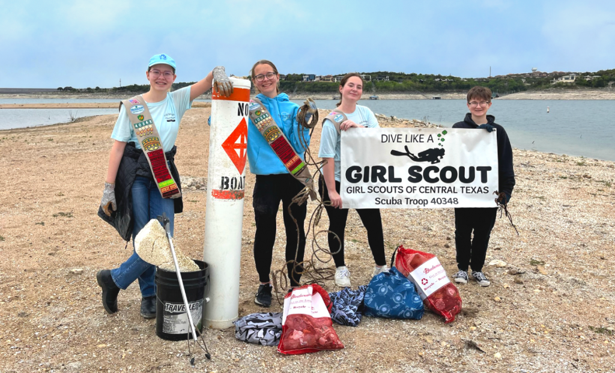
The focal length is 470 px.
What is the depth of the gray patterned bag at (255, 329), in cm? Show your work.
Endpoints: (235, 329), (282, 329)
True size ≈ 39.0 cm
Size in the image = 282 − 235 = 47 px
Depth = focal length × true size ÷ size in the image = 470 × 39.0 ÷ 47 = 390.0 cm
